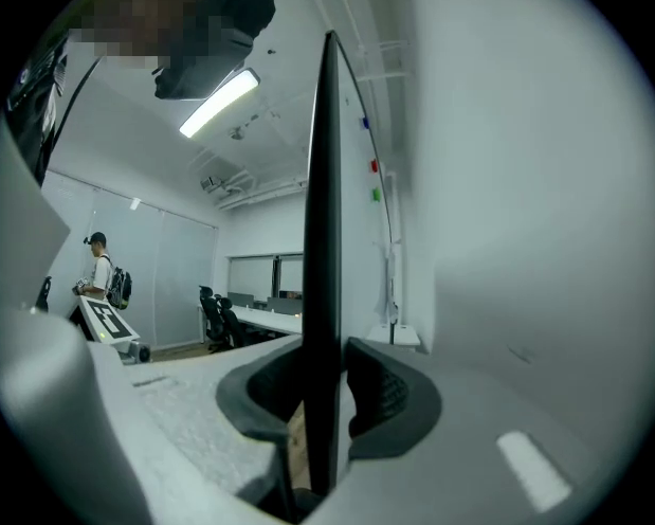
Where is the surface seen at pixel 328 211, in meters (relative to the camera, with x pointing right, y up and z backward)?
(0.000, 0.029, -0.088)

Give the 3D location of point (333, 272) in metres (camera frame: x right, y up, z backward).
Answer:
(0.003, -0.005, -0.086)

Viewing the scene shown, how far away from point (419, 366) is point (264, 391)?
0.232 ft

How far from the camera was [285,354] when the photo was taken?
7.4cm

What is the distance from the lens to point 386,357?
71 millimetres

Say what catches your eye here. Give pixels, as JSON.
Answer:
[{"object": "bright ceiling light strip", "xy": [219, 104]}]

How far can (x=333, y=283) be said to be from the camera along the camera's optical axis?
85mm

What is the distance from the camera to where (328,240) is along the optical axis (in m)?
0.086

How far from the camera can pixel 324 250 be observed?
8.5 cm

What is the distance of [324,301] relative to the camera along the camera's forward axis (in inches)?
3.29

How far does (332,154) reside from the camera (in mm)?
93

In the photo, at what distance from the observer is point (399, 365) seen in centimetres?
6.2
